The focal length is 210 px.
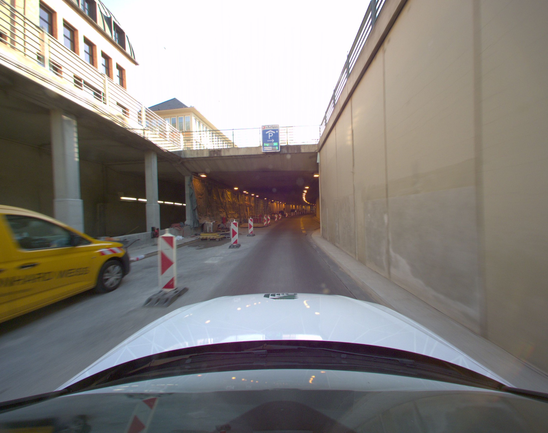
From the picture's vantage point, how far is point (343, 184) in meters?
7.33

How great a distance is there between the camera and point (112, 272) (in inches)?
172

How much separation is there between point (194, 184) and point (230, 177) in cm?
313

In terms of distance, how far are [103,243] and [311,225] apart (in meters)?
20.2

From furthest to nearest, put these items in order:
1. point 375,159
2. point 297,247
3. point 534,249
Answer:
1. point 297,247
2. point 375,159
3. point 534,249

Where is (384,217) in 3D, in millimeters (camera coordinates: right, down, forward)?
(2308, 38, 4432)

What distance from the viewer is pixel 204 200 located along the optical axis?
16673 millimetres

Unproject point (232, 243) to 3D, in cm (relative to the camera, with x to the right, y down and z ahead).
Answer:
(-235, 146, 1059)

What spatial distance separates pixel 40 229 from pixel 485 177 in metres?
5.98

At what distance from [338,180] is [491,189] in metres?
5.86

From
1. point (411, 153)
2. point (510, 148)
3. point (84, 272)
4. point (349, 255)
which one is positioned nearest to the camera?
point (510, 148)

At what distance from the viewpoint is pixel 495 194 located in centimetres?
211

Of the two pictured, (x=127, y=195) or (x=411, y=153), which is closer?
(x=411, y=153)

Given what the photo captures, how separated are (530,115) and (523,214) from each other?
86cm

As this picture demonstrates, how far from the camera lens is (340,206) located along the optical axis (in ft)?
25.6

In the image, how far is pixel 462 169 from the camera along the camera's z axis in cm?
249

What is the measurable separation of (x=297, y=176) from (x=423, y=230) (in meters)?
13.9

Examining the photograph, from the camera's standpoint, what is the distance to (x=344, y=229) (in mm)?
7463

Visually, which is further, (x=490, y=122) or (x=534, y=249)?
(x=490, y=122)

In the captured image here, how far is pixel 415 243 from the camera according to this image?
3.42 m

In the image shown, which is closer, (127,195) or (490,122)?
(490,122)

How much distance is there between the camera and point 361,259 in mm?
5864

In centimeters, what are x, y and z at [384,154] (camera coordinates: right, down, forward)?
(225, -127, 434)
